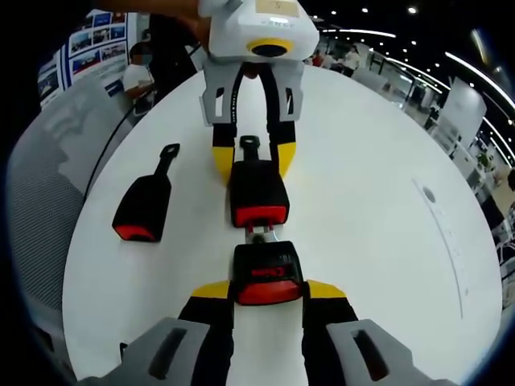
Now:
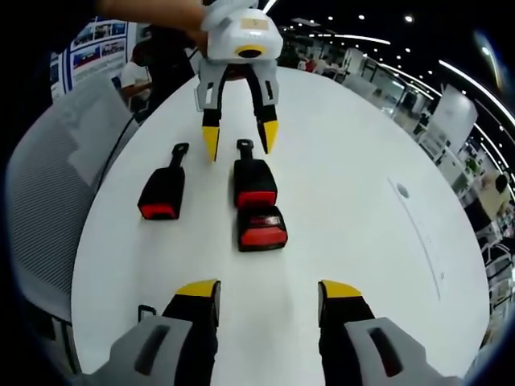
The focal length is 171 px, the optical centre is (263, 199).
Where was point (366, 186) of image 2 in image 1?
[393, 191]
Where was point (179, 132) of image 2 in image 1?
[173, 131]
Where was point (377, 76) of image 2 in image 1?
[385, 71]
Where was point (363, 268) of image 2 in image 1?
[392, 296]
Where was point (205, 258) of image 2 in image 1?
hidden
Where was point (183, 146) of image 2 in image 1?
[174, 148]
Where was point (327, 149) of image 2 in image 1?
[347, 146]
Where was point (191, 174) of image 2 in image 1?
[182, 181]
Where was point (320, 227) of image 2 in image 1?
[345, 249]
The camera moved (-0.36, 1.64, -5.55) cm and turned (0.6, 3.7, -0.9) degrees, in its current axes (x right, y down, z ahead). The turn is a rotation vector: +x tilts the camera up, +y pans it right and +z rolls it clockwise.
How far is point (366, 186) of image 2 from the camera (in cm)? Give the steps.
Match in image 1: (393, 191)
Lens distortion: too large to triangulate
Estimated depth ≈ 28.2 cm
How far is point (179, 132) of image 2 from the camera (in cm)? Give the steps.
Match in image 1: (173, 131)
Lens distortion: too large to triangulate
Estimated depth ≈ 31.1 cm
